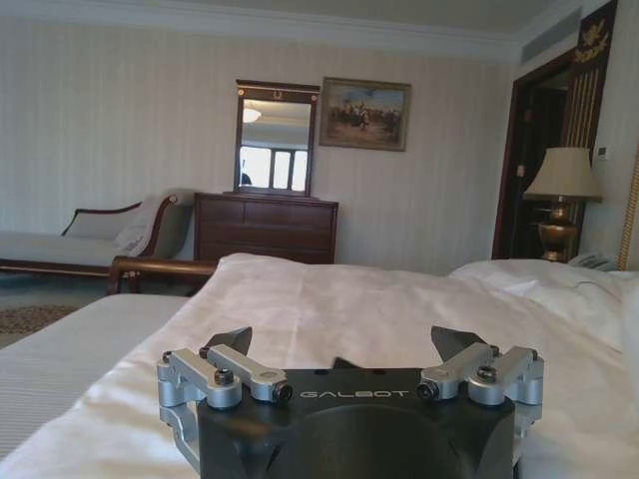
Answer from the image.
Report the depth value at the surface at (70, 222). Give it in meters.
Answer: Roughly 3.557 meters from the viewpoint.
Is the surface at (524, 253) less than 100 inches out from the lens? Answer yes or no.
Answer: no
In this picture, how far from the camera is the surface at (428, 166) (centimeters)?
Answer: I'd estimate 366.1 centimeters.
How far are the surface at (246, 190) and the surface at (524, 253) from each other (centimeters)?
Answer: Around 260.2 centimeters.
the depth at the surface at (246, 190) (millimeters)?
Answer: Its depth is about 3574 millimeters.
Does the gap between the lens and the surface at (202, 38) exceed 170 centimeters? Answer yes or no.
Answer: yes
